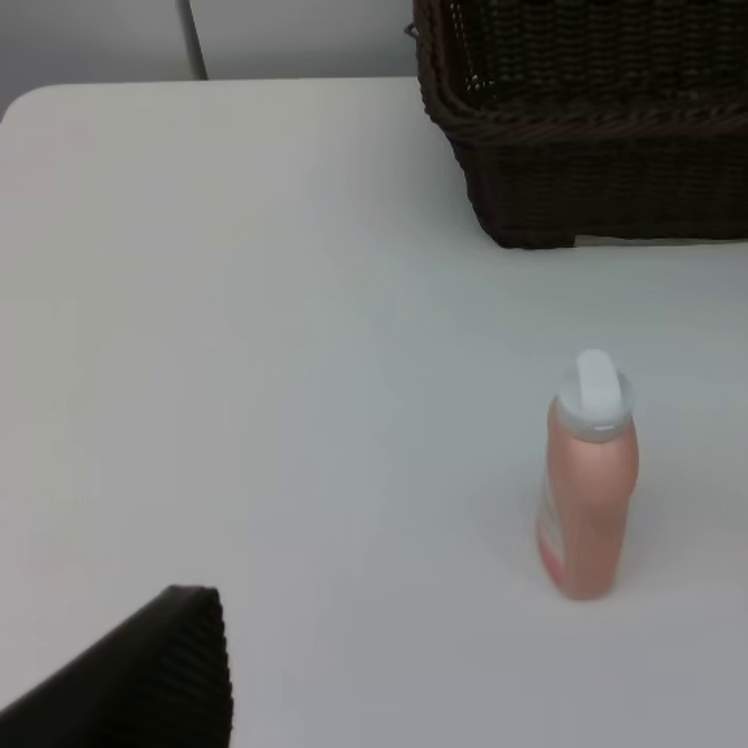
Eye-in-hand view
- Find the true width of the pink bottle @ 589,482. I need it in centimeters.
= 3.4
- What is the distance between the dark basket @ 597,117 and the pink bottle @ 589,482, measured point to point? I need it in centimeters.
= 19.6
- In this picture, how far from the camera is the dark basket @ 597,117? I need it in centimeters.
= 45.1
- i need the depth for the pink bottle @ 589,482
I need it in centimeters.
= 34.1
